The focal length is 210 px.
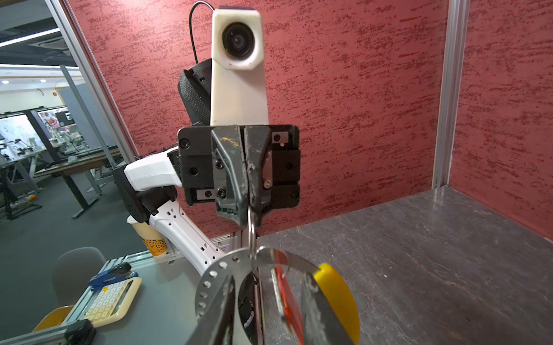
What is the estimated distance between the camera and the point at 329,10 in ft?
1.875

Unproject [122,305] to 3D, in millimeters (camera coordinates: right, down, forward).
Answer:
(-433, 350, 575)

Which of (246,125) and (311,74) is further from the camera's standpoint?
(311,74)

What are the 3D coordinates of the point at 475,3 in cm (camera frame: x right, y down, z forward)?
(52.8, -42.3, 58.1)

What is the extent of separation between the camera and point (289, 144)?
0.189 m

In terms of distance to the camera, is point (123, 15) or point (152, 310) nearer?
point (123, 15)

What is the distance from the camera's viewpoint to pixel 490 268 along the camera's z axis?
51.1 centimetres

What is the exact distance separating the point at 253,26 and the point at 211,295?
7.59 inches

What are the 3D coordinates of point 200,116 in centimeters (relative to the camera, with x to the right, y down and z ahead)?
(-9.0, -6.2, 24.2)

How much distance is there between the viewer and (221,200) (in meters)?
0.161

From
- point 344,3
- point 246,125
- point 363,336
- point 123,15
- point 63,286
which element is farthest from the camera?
point 63,286

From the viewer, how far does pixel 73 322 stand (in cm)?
56.9

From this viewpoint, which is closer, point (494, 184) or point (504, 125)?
point (504, 125)

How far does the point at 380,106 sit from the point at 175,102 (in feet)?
2.096

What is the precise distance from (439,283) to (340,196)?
0.362 metres

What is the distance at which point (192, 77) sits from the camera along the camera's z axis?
224 millimetres

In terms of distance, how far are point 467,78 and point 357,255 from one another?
23.31 inches

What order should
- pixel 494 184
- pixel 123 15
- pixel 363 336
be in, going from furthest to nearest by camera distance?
pixel 494 184 → pixel 123 15 → pixel 363 336

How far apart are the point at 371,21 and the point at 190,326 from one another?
35.42 inches

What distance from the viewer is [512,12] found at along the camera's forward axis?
51.3 centimetres

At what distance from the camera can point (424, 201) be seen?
2.442ft

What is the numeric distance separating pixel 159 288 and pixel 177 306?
0.358 ft

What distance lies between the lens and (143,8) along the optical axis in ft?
1.646
